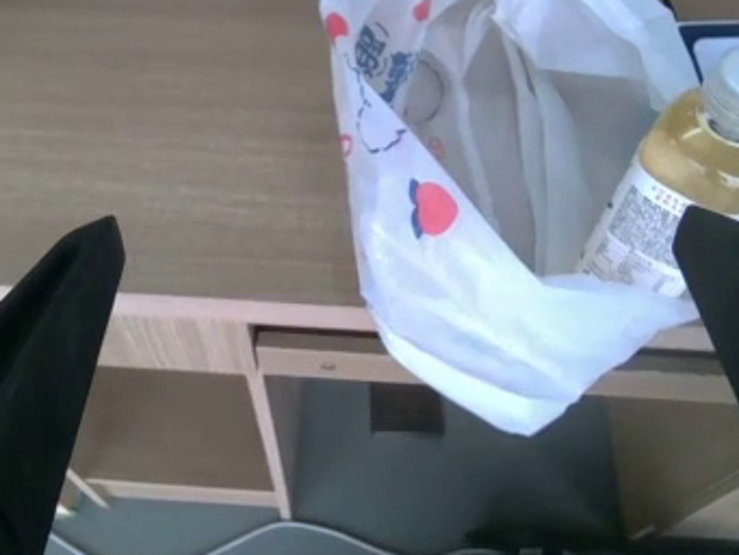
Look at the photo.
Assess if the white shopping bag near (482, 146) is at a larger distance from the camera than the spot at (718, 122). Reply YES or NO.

YES.

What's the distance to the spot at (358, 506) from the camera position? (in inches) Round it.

Roughly 41 inches.

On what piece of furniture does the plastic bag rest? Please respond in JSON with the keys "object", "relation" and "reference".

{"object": "plastic bag", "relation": "on", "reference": "desk"}

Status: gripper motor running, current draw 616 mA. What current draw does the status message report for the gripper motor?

616 mA

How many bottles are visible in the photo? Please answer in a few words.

One bottle.

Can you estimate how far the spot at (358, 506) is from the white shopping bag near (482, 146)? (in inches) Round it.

Roughly 28 inches.

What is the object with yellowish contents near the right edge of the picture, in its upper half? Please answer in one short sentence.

It is a bottle with a white printed label.

